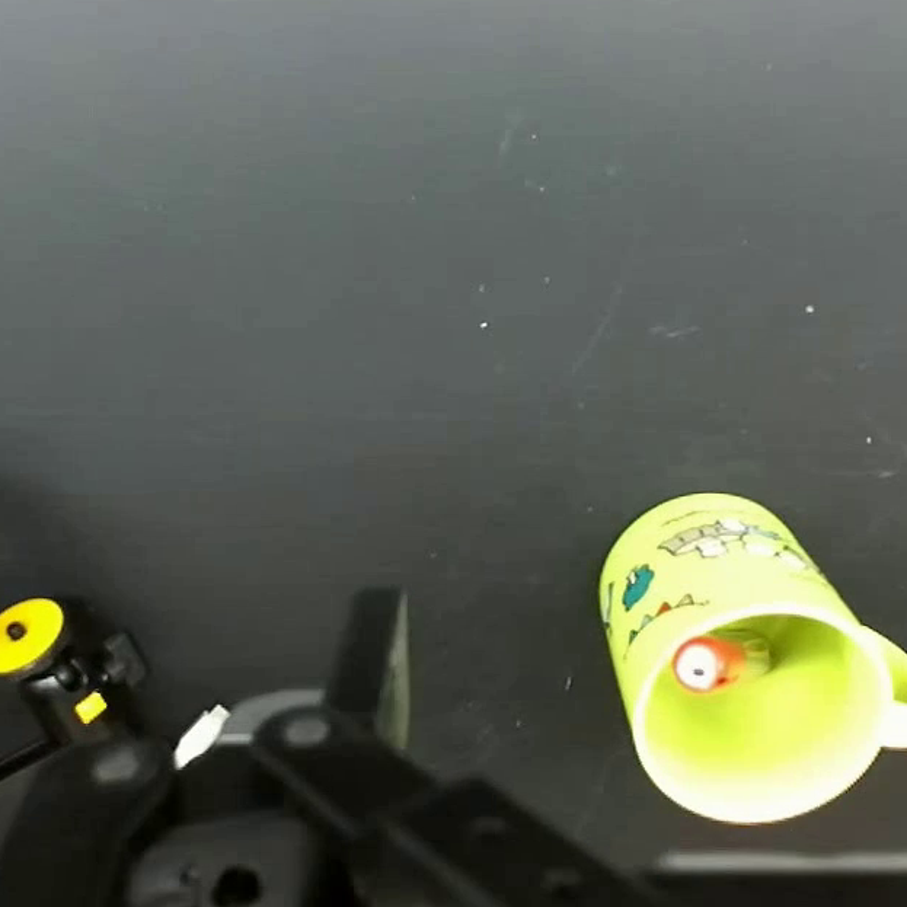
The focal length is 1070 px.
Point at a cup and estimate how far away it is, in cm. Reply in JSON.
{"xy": [698, 559], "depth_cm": 37.3}
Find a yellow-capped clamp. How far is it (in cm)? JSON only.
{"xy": [19, 636], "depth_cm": 40.2}
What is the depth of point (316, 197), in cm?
37.3
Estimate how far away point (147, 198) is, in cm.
37.2
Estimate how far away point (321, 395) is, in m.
0.402
